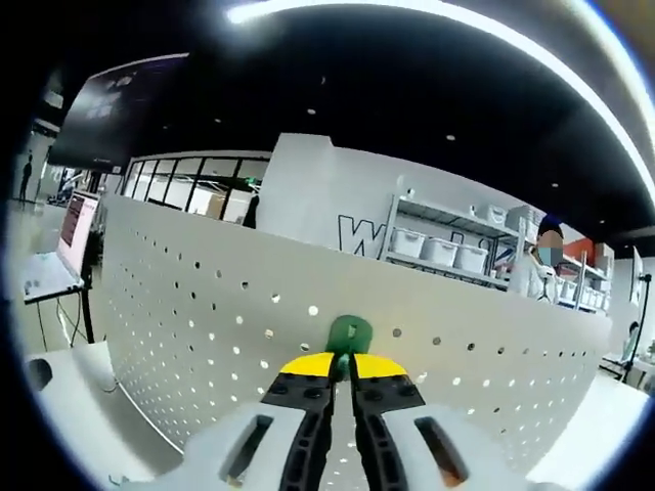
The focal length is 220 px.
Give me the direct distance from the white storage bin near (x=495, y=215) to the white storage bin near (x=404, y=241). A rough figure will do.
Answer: Somewhere around 121cm.
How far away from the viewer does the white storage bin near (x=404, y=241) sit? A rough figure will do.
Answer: Close to 198cm.
